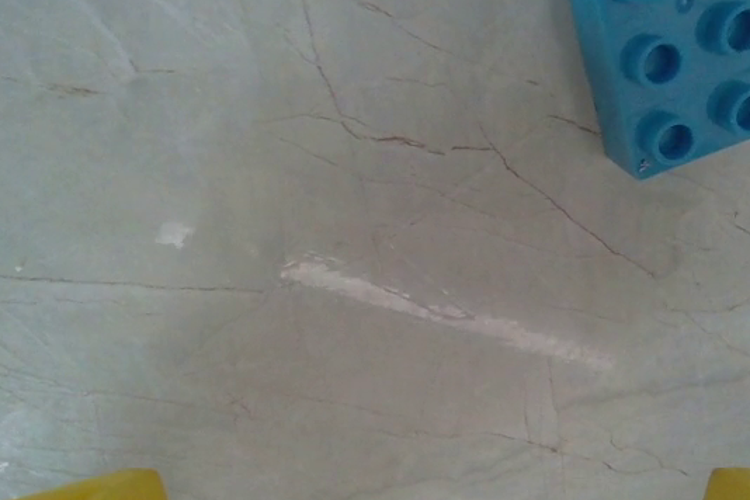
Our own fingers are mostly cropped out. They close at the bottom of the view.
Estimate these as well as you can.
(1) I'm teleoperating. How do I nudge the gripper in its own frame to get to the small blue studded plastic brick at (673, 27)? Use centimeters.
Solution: 4.6 centimeters right, 7.2 centimeters up, 4.8 centimeters forward
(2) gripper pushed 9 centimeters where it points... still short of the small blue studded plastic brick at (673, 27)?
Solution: No
